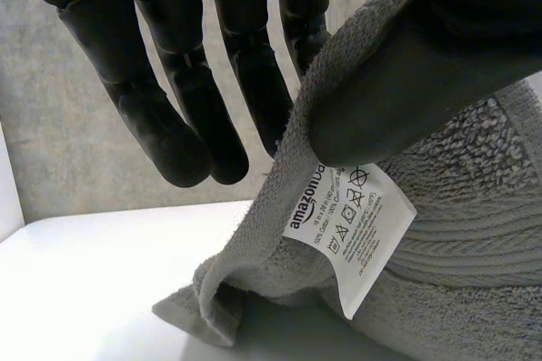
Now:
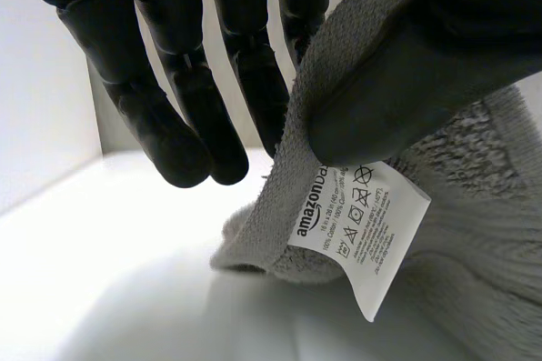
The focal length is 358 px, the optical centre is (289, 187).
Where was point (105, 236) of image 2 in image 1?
[12, 333]
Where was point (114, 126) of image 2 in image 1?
[36, 193]
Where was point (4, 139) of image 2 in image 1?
out of view
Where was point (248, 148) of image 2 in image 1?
[178, 205]
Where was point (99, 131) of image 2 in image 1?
[20, 198]
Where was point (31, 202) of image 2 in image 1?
out of view
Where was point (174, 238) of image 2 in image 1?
[84, 328]
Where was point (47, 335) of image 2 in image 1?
out of view
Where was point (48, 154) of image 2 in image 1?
out of view
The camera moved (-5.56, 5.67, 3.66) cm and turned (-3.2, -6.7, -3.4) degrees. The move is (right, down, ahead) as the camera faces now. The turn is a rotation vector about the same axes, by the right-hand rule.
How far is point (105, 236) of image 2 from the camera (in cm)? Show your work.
Match in image 1: (12, 333)
Lens distortion: small
Corrected for the turn = (12, 333) rotated by (3.2, 6.7, 3.4) degrees = (71, 286)
Shift in y = 286 - 236 = 50 px
Pixels from centre = 286 - 187 = 99 px
Depth = (focal length * move down - pixels from centre * move ahead) / shift = (358 * 5.67 - 99 * 3.66) / 50 = (2029.86 - 362.34) / 50 = 1667.52 / 50 = 33.4 cm
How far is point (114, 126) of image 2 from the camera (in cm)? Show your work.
Match in image 1: (36, 193)
Lens distortion: small
Corrected for the turn = (36, 193) rotated by (3.2, 6.7, 3.4) degrees = (95, 160)
Shift in y = 160 - 126 = 34 px
Pixels from centre = 160 - 187 = -27 px
Depth = (focal length * move down - pixels from centre * move ahead) / shift = (358 * 5.67 - (-27) * 3.66) / 34 = (2029.86 - (-98.82)) / 34 = 2128.68 / 34 = 62.6 cm
